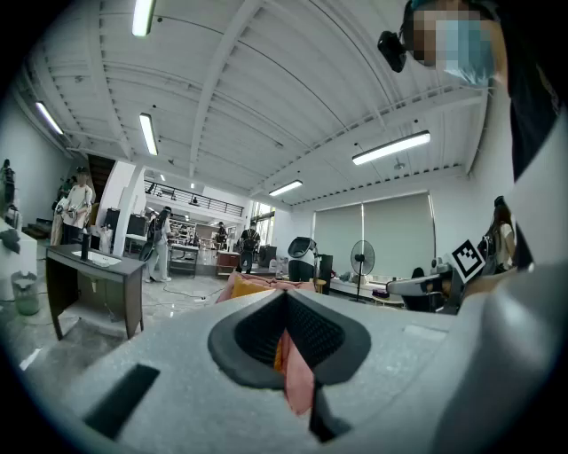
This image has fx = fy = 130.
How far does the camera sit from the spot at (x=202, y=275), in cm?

337.4 cm

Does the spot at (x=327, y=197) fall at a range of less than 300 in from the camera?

yes

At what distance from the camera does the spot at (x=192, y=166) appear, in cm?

278.6 cm

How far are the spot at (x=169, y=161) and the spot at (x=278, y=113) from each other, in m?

2.539 m

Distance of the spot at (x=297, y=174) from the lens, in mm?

3214 mm

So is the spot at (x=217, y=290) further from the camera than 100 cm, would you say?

yes

